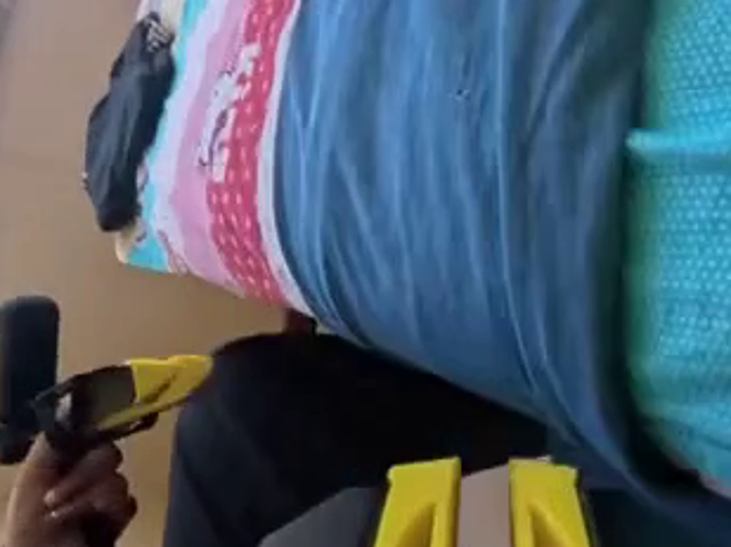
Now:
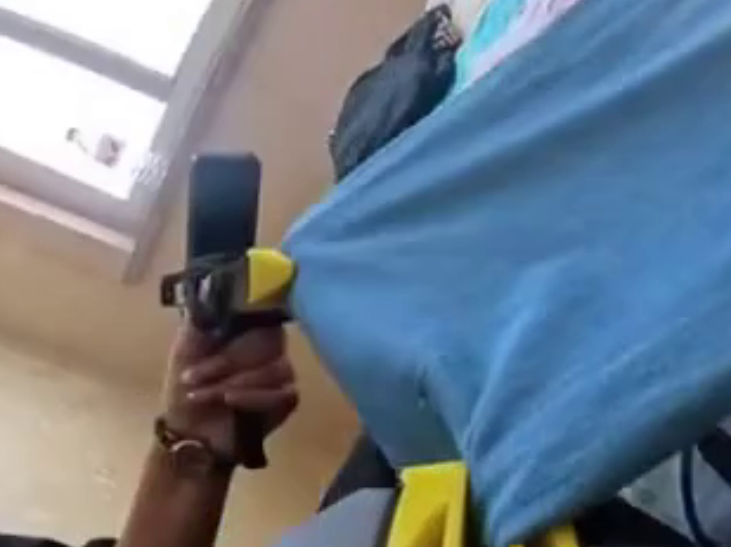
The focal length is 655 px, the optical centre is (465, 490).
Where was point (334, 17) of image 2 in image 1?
[61, 74]
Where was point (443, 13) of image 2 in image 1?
[152, 19]
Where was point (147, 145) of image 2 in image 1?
out of view
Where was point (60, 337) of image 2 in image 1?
out of view
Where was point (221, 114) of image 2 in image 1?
out of view
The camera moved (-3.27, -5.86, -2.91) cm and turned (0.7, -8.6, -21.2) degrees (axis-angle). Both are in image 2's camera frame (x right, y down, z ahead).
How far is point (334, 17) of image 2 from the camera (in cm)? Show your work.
In image 1: (61, 74)
Lens distortion: too large to triangulate
Estimated depth ≈ 123.1 cm
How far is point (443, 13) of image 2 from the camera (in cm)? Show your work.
In image 1: (152, 19)
Lens distortion: too large to triangulate
Estimated depth ≈ 79.3 cm
